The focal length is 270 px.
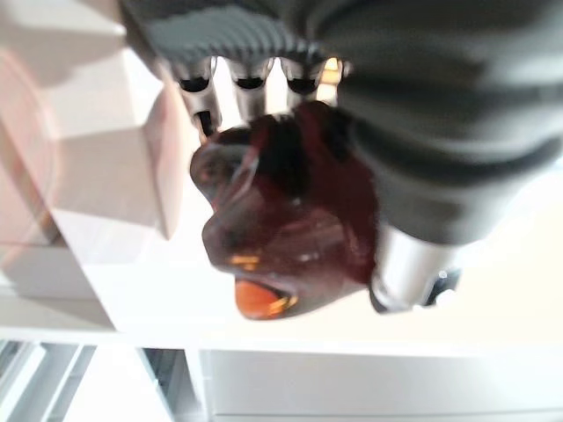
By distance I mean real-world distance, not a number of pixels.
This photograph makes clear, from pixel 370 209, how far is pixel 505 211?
3.8cm

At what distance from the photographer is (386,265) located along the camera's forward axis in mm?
87

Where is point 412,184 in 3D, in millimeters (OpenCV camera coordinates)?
(27, -9, 60)

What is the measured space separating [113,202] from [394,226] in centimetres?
11.1

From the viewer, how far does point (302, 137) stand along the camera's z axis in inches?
3.83

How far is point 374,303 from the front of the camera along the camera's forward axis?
105 mm

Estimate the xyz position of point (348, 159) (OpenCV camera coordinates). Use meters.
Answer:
(0.021, -0.023, 0.095)

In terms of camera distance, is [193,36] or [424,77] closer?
[424,77]

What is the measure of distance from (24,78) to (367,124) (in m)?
0.105

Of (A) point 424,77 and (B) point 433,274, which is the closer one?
(A) point 424,77

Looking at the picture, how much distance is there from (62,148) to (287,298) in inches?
3.86

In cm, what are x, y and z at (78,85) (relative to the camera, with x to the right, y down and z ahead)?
(-6.5, -4.4, 8.7)

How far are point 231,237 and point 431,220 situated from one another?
0.198 ft

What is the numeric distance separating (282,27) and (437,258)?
0.069 metres

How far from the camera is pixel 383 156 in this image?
62mm

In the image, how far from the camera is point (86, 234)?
128mm

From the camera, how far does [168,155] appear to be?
12.1 cm

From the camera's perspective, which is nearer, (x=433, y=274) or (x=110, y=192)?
(x=433, y=274)

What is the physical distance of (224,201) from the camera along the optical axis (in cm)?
9.8

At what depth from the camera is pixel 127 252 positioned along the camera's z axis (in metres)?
0.138

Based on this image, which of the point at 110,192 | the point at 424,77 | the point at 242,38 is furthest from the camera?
the point at 110,192

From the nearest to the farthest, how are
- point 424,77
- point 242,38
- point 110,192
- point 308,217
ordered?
point 424,77 → point 242,38 → point 308,217 → point 110,192

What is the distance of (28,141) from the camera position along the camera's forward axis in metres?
0.100
